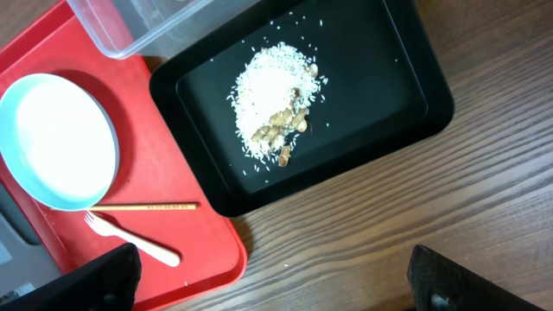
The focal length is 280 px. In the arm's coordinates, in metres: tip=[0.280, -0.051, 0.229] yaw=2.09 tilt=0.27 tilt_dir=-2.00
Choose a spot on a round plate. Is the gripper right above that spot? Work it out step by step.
Round plate: pixel (58, 139)
Where the gripper would land: (307, 143)
Gap right in the picture ≈ -0.344 m
Gap up in the picture ≈ -0.007 m
Picture right, in the arm's axes = (cos(yaw), sin(yaw)) = (cos(2.09), sin(2.09)) = (-0.496, 0.868)
Picture up, in the arm's axes = (-sin(yaw), cos(yaw)) = (-0.868, -0.496)
Move = gap right * picture right + gap up * picture up = -0.344 * (-0.496, 0.868) + (-0.007) * (-0.868, -0.496) = (0.177, -0.295) m
New position = tip + move = (0.280, -0.051) + (0.177, -0.295) = (0.457, -0.346) m
Distance to move = sqrt(0.177^2 + (-0.295)^2) = 0.344 m
Lined up (within 0.02 m)? 0.344 >= 0.02, so no
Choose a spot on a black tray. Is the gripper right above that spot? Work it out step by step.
Black tray: pixel (386, 108)
Where the gripper would land: (307, 143)
Gap right in the picture ≈ 0.082 m
Gap up in the picture ≈ 0.041 m
Picture right, in the arm's axes = (cos(yaw), sin(yaw)) = (cos(2.09), sin(2.09)) = (-0.496, 0.868)
Picture up, in the arm's axes = (-sin(yaw), cos(yaw)) = (-0.868, -0.496)
Move = gap right * picture right + gap up * picture up = 0.082 * (-0.496, 0.868) + 0.041 * (-0.868, -0.496) = (-0.076, 0.051) m
New position = tip + move = (0.280, -0.051) + (-0.076, 0.051) = (0.204, 0.000) m
Distance to move = sqrt((-0.076)^2 + 0.051^2) = 0.092 m
Lined up (within 0.02 m)? 0.092 >= 0.02, so no
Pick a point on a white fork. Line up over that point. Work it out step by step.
White fork: pixel (104, 228)
Where the gripper would land: (307, 143)
Gap right in the picture ≈ -0.290 m
Gap up in the picture ≈ -0.136 m
Picture right, in the arm's axes = (cos(yaw), sin(yaw)) = (cos(2.09), sin(2.09)) = (-0.496, 0.868)
Picture up, in the arm's axes = (-sin(yaw), cos(yaw)) = (-0.868, -0.496)
Move = gap right * picture right + gap up * picture up = -0.290 * (-0.496, 0.868) + (-0.136) * (-0.868, -0.496) = (0.262, -0.184) m
New position = tip + move = (0.280, -0.051) + (0.262, -0.184) = (0.542, -0.235) m
Distance to move = sqrt(0.262^2 + (-0.184)^2) = 0.320 m
Lined up to begin with (within 0.02 m)? 0.320 >= 0.02, so no
